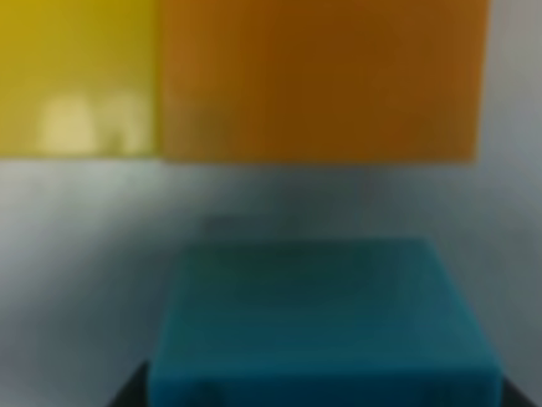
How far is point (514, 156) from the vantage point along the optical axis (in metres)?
0.15

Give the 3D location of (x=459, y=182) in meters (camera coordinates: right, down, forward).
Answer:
(0.038, -0.004, 0.151)

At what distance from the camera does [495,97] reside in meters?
0.15

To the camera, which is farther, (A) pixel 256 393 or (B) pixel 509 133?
(B) pixel 509 133

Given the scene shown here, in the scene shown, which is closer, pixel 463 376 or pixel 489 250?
pixel 463 376

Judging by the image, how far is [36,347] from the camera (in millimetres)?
155

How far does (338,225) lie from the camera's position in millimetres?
153

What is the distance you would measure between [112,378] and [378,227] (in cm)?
6.3

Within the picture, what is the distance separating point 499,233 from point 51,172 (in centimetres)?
9.0

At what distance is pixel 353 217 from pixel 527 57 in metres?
0.04

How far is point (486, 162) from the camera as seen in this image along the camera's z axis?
0.15 meters

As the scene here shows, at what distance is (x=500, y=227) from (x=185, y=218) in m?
0.06

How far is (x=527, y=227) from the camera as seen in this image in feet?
0.51

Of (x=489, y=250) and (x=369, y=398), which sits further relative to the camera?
(x=489, y=250)

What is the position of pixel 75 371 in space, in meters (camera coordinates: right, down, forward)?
(-0.040, 0.034, 0.157)

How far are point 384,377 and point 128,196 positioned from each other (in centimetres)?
7.4

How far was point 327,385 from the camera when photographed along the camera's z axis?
92mm

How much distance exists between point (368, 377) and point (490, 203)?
7.1 centimetres

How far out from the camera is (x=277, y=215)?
0.497 ft

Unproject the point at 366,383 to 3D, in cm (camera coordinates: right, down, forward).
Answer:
(1.2, 2.2, 9.3)

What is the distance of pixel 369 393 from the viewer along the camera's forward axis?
93 mm
